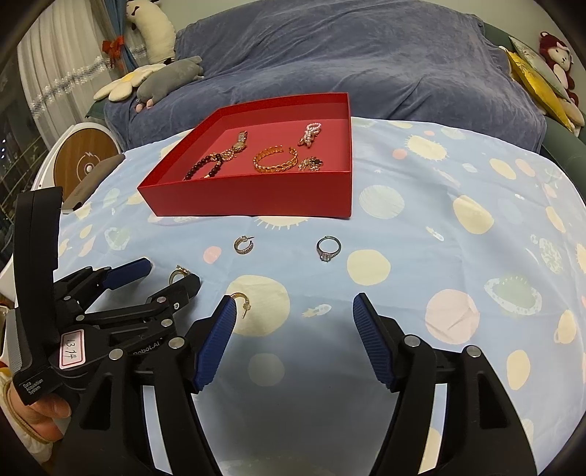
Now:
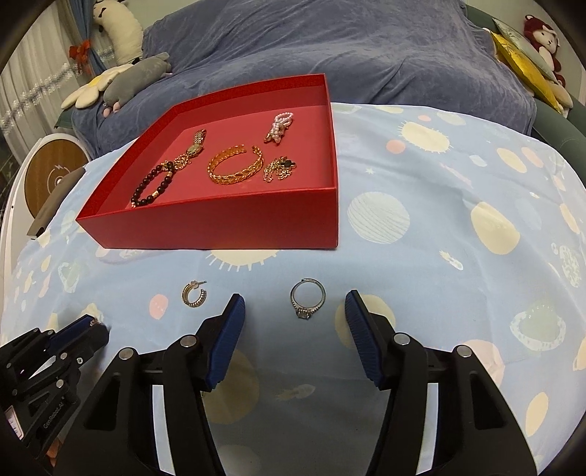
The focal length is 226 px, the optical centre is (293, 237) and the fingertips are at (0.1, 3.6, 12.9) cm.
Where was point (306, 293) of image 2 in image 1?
[328, 244]
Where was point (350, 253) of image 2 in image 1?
[359, 223]
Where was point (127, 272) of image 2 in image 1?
[181, 232]
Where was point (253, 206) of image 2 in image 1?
[290, 185]
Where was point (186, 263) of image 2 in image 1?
[237, 224]
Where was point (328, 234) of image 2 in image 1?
[344, 205]
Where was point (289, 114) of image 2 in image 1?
[318, 124]
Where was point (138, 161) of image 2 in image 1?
[188, 151]
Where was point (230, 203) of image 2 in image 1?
[271, 181]
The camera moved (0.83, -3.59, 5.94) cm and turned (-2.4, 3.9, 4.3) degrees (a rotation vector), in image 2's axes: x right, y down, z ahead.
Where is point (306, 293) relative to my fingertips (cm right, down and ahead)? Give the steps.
Match in image 1: (328, 244)
Lens distortion: small
Corrected for the turn = (328, 244) rotated by (2.4, -3.9, -4.3) degrees = (312, 232)
Disparity in y = 232 - 293 = -61 px
Pixels from centre = 232 - 237 = -5 px
Depth = (focal length * move down - pixels from centre * move ahead) / disparity = (226 * (-3.59) - (-5) * 5.94) / (-61) = (-811.34 - (-29.7)) / (-61) = -781.64 / (-61) = 12.8 cm
Right of the camera = (x - centre x) * depth / focal length = (306 - 293) * 12.8 / 226 = 0.7 cm
Down from the camera = (y - centre y) * depth / focal length = (293 - 237) * 12.8 / 226 = 3.2 cm
From the fingertips = (right, down, depth) - fingertips = (0.7, 3.2, 12.8) - (0.1, 3.6, 12.9) = (0.6, -0.4, -0.1) cm
Between the fingers? yes
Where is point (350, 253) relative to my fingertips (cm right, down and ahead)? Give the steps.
Match in image 1: (359, 223)
Lens distortion: small
Corrected for the turn = (359, 223) rotated by (2.4, -3.9, -4.3) degrees = (341, 210)
Disparity in y = 210 - 253 = -43 px
Pixels from centre = 210 - 237 = -27 px
Depth = (focal length * move down - pixels from centre * move ahead) / disparity = (226 * (-3.59) - (-27) * 5.94) / (-43) = (-811.34 - (-160.38)) / (-43) = -650.96 / (-43) = 15.1 cm
Right of the camera = (x - centre x) * depth / focal length = (350 - 293) * 15.1 / 226 = 3.8 cm
Down from the camera = (y - centre y) * depth / focal length = (253 - 237) * 15.1 / 226 = 1.1 cm
From the fingertips = (right, down, depth) - fingertips = (3.8, 1.1, 15.1) - (0.1, 3.6, 12.9) = (3.7, -2.5, 2.2) cm
Between the fingers? no
